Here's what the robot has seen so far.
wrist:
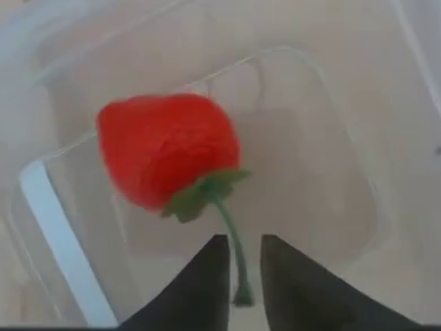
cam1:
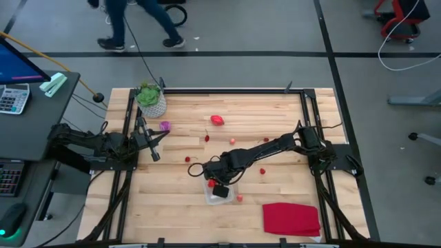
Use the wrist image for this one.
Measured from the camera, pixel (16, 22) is 0.14 m away.
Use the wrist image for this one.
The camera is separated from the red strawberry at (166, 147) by 0.10 m.
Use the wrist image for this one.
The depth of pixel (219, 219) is 0.13 m.
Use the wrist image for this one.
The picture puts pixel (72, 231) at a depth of 0.14 m.
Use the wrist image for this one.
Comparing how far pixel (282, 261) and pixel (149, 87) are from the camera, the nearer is pixel (282, 261).
